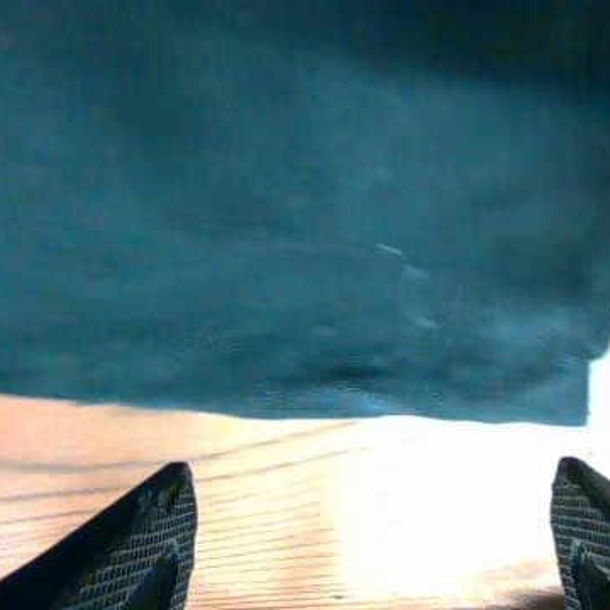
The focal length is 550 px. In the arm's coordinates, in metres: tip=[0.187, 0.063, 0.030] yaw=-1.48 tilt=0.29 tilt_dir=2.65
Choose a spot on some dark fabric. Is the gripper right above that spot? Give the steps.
Dark fabric: at (260, 209)
Going straight down, the gripper lands at: (398, 348)
Error right in the image ≈ -0.030 m
Error up in the image ≈ 0.032 m
Image right, in the arm's axes = (cos(yaw), sin(yaw)) = (cos(-1.48), sin(-1.48)) = (0.091, -0.996)
Image up, in the arm's axes = (-sin(yaw), cos(yaw)) = (0.996, 0.091)
Move = error right × image right + error up × image up = -0.030 × (0.091, -0.996) + 0.032 × (0.996, 0.091) = (0.029, 0.033) m
New position = tip + move = (0.187, 0.063) + (0.029, 0.033) = (0.216, 0.096) m
Distance to move = √(0.029² + 0.033²) = 0.044 m
Lined up (within 0.02 m)? 0.044 ≥ 0.02, so no
